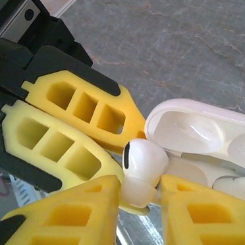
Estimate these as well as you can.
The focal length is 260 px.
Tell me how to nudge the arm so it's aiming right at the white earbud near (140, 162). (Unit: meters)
Right: 0.000 m, up: 0.008 m.

